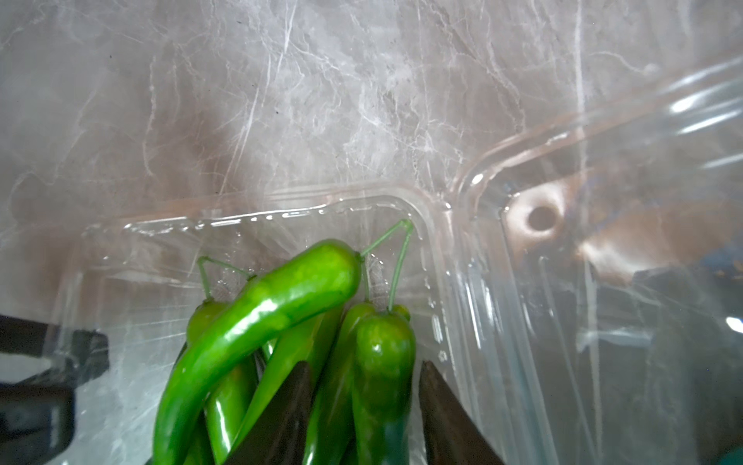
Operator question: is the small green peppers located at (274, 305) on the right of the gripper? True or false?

False.

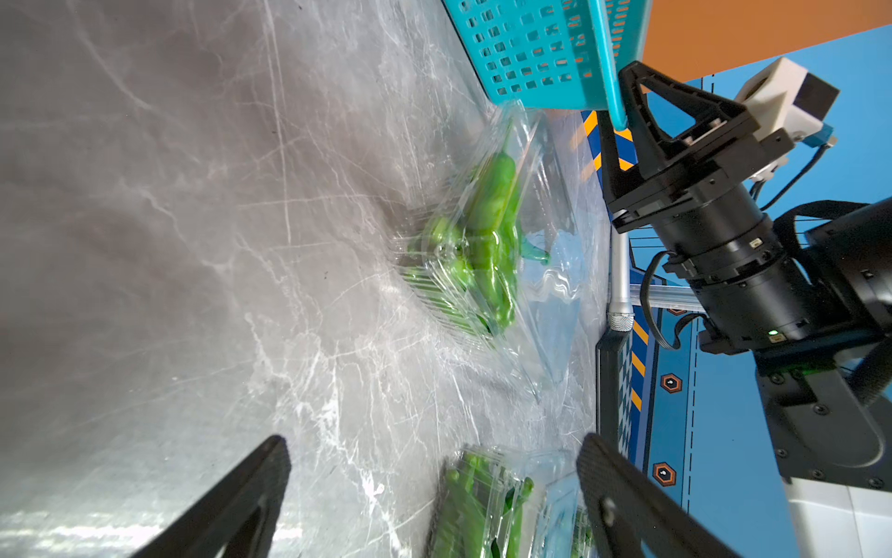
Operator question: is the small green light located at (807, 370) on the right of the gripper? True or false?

True.

